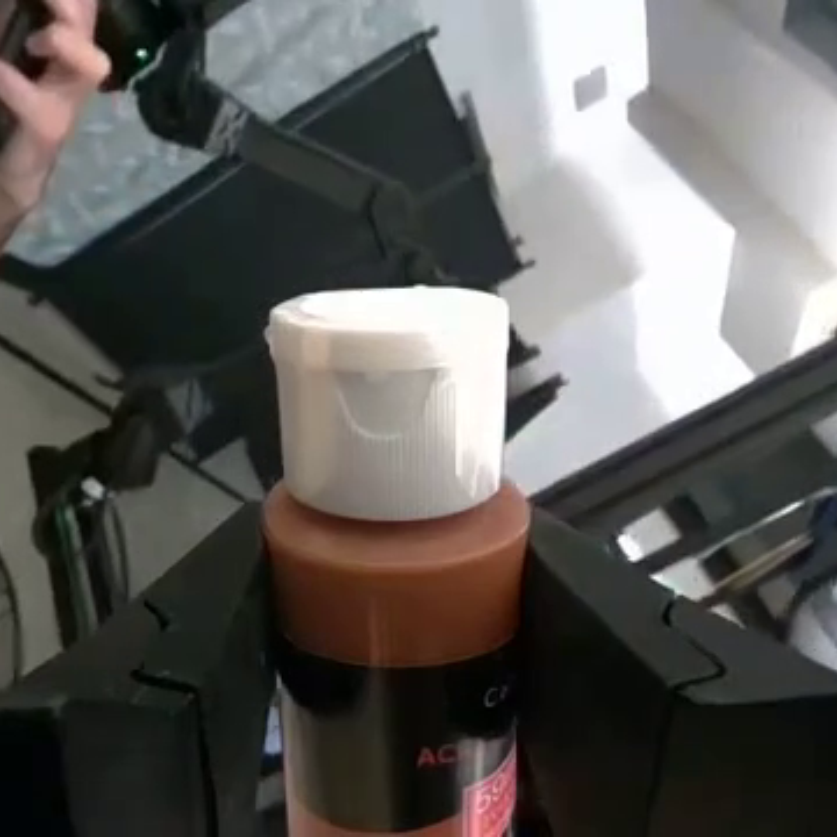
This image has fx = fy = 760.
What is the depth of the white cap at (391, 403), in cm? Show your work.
Real span ≈ 2.6 cm
Edge pixels: (280, 403), (505, 403)
Span in pixels = 505 − 280 = 225 px
Distance = focal length × real span ÷ span in pixels = 760 × 2.6 ÷ 225 = 8.8 cm
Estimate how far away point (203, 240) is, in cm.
303.5
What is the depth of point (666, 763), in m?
0.060
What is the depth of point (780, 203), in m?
2.842
